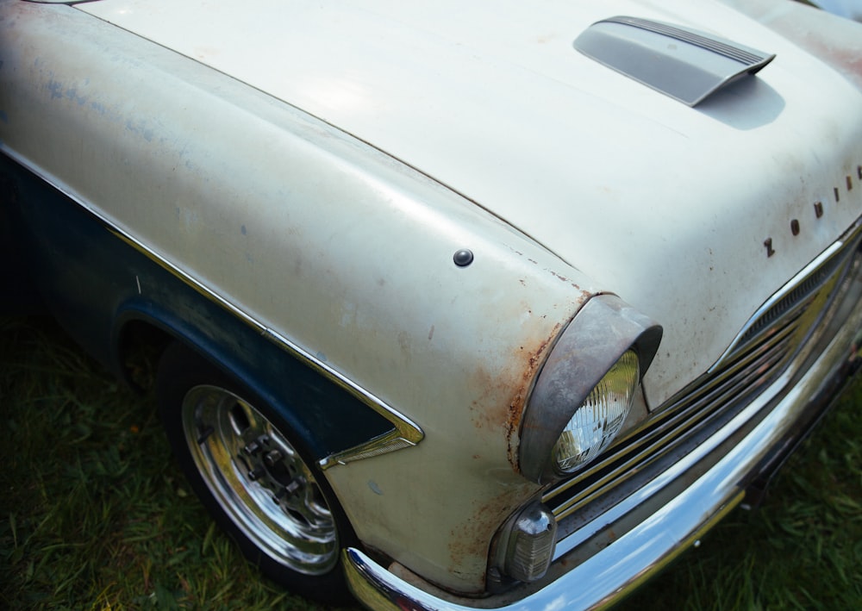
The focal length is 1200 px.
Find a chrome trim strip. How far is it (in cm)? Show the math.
Position in the image: (783, 295)
Edges: (707, 370), (857, 224)
Apparent size = √((857 - 707)² + (370 - 224)²) = 209 px
Physical size ≈ 33.9 cm
Distance = focal length · physical size / apparent size = 1200 · 33.9 / 209 = 194.6 cm
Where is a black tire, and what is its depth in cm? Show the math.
Position in the image: (254, 476)
Edges: (164, 352), (345, 601)
Apparent size = √((345 - 164)² + (601 - 352)²) = 308 px
Physical size ≈ 56.5 cm
Distance = focal length · physical size / apparent size = 1200 · 56.5 / 308 = 220.1 cm
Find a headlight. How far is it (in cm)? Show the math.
Position in the image: (585, 388)
Edges: (534, 479), (630, 307)
Apparent size = √((630 - 534)² + (479 - 307)²) = 197 px
Physical size ≈ 26.0 cm
Distance = focal length · physical size / apparent size = 1200 · 26.0 / 197 = 158.4 cm
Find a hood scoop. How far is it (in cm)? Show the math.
Position in the image: (669, 56)
Edges: (576, 39), (758, 70)
Apparent size = √((758 - 576)² + (70 - 39)²) = 185 px
Physical size ≈ 32.2 cm
Distance = focal length · physical size / apparent size = 1200 · 32.2 / 185 = 208.9 cm
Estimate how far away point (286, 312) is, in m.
1.76
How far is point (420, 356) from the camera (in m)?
1.64
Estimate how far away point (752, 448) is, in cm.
211.8
